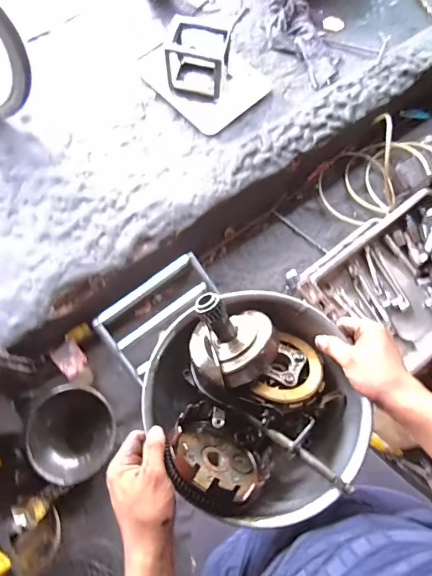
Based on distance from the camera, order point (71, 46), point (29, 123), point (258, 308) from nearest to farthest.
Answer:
point (258, 308)
point (29, 123)
point (71, 46)

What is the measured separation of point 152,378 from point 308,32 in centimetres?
172.5

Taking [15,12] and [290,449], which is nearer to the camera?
[290,449]

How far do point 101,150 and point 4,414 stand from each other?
98.0 centimetres

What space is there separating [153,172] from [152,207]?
0.161m

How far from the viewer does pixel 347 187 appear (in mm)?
1673

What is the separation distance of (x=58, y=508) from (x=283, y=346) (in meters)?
1.120

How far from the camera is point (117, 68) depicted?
5.496 ft

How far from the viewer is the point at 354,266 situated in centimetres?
115.0

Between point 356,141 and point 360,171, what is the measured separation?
153 mm

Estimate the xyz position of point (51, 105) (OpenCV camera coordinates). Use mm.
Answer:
(-645, -712, 1596)

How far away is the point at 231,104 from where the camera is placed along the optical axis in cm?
157.9

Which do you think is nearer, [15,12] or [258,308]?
[258,308]

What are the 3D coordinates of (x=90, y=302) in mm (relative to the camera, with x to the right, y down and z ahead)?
(-434, 51, 1409)

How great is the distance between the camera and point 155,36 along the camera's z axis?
1722mm

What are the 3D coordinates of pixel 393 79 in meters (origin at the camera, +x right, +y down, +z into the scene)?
(0.700, -0.824, 1.613)

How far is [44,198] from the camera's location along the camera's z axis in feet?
4.881

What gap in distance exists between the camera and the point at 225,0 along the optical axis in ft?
5.740

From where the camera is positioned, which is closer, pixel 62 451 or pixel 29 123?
pixel 62 451

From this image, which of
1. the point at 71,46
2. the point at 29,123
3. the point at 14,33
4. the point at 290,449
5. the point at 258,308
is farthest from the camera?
the point at 71,46

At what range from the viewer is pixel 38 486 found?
4.274ft

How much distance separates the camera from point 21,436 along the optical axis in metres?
1.314

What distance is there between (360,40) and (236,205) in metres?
0.882
